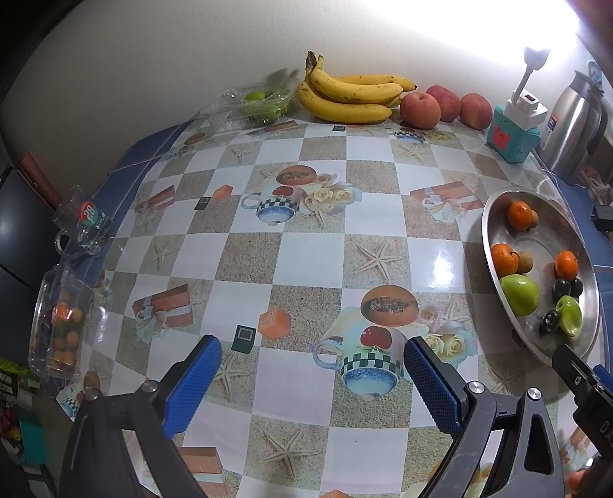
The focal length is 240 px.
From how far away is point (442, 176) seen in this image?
260mm

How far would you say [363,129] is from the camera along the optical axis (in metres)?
0.322

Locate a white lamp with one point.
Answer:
(525,111)

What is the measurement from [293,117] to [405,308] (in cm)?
38.4

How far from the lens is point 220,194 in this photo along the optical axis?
0.293 metres

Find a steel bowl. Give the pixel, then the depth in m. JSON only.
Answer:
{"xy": [494, 207], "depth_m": 0.202}

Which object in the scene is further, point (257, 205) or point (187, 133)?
point (187, 133)

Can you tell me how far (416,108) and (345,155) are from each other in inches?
6.33

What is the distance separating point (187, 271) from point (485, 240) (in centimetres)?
31.6

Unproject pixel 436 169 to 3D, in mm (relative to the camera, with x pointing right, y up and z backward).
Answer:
(171, 137, -267)

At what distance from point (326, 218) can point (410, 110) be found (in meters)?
0.253

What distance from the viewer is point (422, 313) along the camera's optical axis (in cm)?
19.0

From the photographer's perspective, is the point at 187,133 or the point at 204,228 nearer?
the point at 204,228

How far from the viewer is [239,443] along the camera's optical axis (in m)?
0.154

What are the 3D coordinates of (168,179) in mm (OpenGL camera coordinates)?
(-244, 155, -331)

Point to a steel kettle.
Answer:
(575, 123)

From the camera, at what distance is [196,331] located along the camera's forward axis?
20.7 centimetres

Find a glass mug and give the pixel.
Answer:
[86, 224]

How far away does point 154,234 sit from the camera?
280 millimetres

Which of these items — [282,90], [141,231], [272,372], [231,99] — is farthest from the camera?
[231,99]

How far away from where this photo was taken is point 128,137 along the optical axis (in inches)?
19.06
